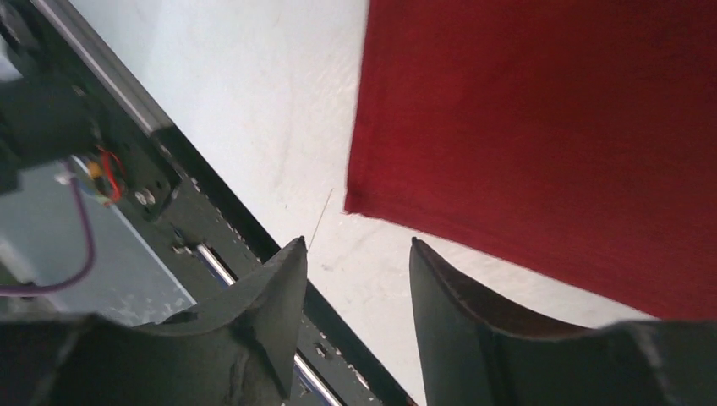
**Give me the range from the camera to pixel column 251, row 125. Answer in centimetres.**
roughly 23.2 cm

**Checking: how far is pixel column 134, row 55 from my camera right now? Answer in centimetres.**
roughly 25.7 cm

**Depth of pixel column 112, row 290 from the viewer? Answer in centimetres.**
roughly 44.3 cm

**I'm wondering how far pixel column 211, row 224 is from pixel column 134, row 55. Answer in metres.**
roughly 0.134 m

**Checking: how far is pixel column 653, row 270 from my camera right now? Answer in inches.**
roughly 6.0 in

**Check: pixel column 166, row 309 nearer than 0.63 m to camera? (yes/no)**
yes

